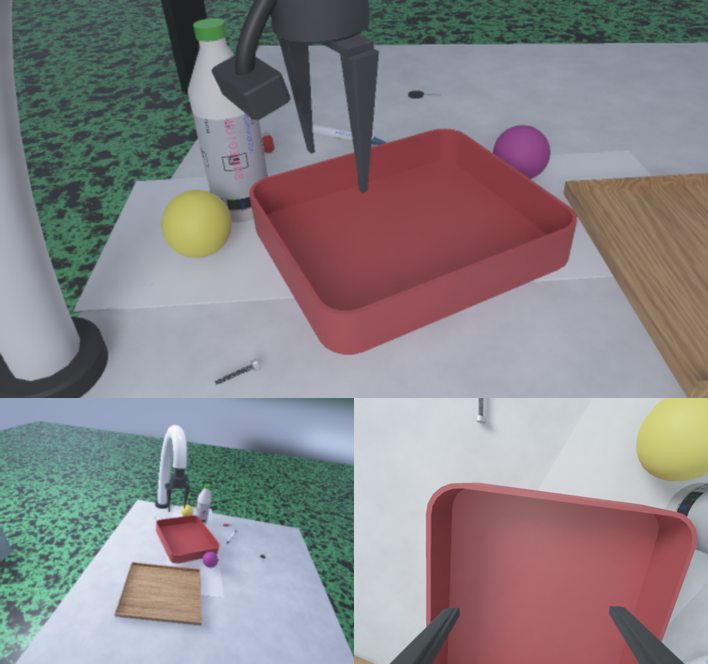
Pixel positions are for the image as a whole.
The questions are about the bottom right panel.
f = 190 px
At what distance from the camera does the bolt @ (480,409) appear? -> It's about 18.3 centimeters away.
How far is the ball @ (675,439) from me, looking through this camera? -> 13.8 centimeters, roughly.
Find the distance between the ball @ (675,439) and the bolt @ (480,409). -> 16.4 centimeters or so.
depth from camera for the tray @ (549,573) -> It's about 22.7 centimeters away.
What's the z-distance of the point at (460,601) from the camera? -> Depth: 23.6 centimeters.
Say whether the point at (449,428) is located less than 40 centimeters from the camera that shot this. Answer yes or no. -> Yes.
